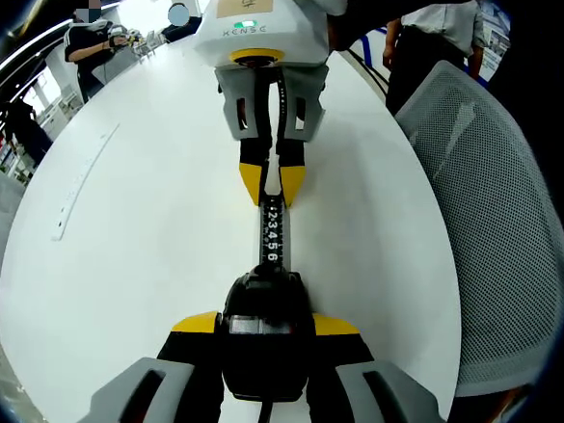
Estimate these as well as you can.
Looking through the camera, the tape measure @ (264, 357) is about 71 millimeters away.
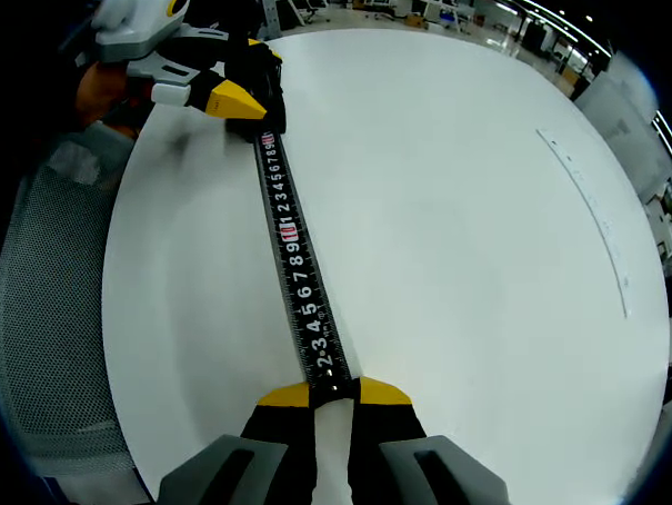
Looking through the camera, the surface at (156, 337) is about 129 millimeters away.
